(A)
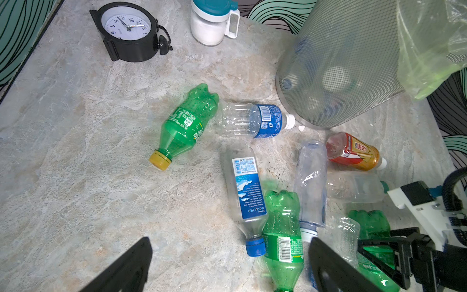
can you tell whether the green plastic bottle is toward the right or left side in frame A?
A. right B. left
A
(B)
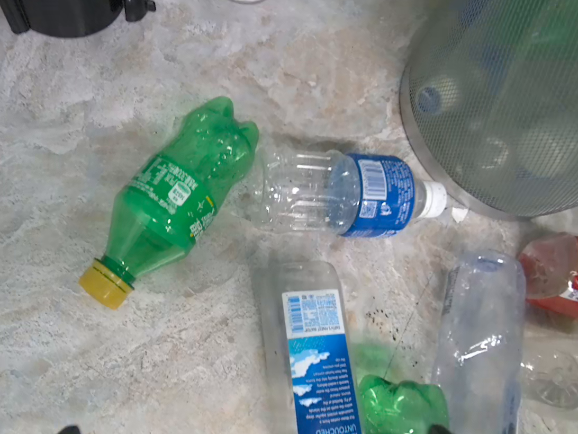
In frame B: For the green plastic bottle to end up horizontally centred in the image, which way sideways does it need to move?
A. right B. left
A
